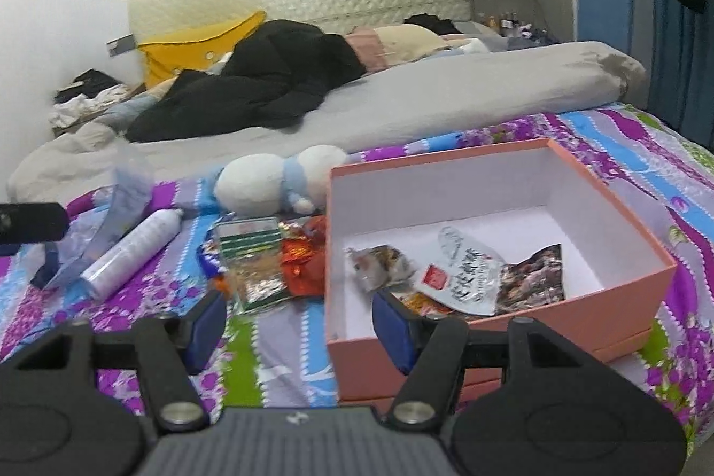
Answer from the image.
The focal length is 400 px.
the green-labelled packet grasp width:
8.0 centimetres
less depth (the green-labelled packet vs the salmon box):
the salmon box
